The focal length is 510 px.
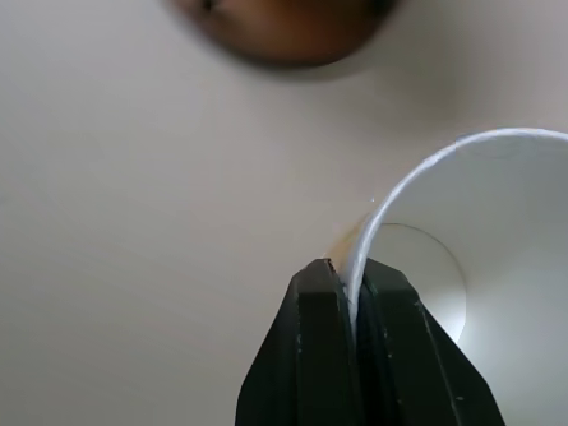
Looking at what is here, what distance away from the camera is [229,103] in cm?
20.7

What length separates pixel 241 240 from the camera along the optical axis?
206 millimetres

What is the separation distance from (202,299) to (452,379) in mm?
150

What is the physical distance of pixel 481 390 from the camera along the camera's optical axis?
2.47 inches

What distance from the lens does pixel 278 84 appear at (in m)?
0.210

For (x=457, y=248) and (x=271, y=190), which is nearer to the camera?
(x=457, y=248)

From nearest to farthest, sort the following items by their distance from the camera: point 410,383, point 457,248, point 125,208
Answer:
point 410,383 < point 457,248 < point 125,208

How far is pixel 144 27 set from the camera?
202 millimetres

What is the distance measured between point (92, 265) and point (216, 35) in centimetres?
10.3

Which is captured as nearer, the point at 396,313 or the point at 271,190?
the point at 396,313

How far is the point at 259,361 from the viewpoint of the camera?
0.230ft

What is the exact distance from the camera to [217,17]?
0.659ft

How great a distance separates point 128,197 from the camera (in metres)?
0.199

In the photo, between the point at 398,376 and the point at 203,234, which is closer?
the point at 398,376

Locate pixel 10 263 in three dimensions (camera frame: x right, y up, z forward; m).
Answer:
(-0.104, -0.019, 0.190)

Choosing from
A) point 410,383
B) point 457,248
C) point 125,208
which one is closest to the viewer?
point 410,383

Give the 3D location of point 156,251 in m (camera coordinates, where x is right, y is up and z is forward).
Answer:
(-0.051, -0.016, 0.200)

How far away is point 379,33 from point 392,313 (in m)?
0.175

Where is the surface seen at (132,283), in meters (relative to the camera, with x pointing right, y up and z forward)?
(-0.060, -0.028, 0.198)

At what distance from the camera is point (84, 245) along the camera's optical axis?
0.196 metres

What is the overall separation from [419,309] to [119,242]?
15.2cm

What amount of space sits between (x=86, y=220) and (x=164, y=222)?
0.097 feet

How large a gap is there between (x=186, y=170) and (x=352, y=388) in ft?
0.511
